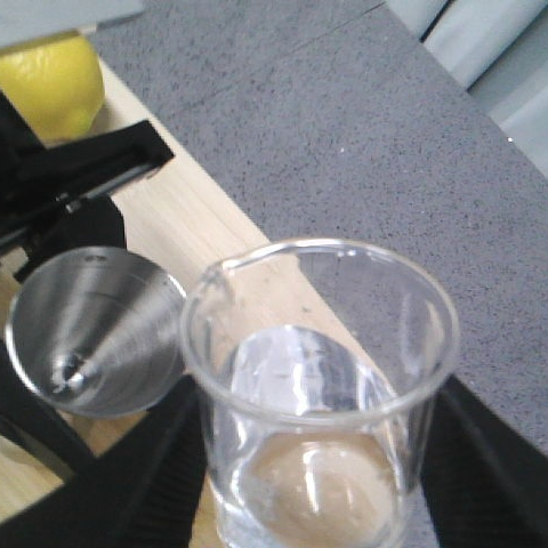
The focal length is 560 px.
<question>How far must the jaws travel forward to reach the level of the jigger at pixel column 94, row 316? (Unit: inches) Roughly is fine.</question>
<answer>2</answer>
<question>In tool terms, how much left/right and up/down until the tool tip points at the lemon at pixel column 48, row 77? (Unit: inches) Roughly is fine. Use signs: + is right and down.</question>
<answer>-5, -2</answer>
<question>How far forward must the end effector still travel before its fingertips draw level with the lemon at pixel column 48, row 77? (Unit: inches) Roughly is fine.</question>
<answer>7</answer>
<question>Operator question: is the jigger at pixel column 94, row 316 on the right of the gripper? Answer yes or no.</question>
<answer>No.</answer>
